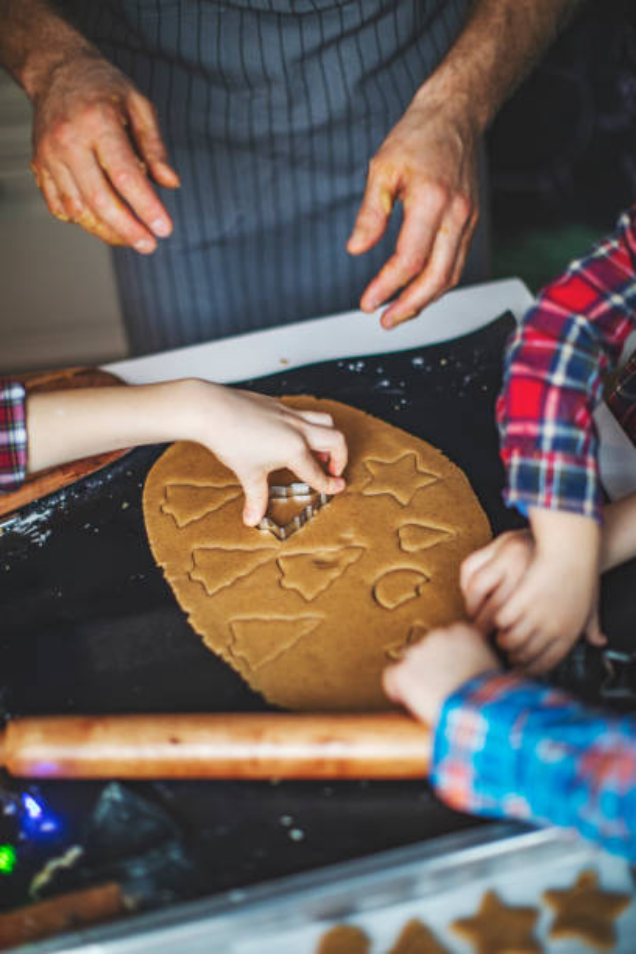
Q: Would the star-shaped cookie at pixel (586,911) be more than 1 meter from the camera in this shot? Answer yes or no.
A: no
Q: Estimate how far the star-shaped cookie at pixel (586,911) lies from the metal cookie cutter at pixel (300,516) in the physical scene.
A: ~0.377 meters
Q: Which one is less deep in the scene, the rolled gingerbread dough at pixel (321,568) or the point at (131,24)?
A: the rolled gingerbread dough at pixel (321,568)
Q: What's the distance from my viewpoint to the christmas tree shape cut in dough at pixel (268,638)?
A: ~0.938 meters
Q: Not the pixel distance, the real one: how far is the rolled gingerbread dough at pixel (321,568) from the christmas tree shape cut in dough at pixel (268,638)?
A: ~0.079 meters
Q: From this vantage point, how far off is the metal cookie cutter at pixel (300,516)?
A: ~1.020 meters
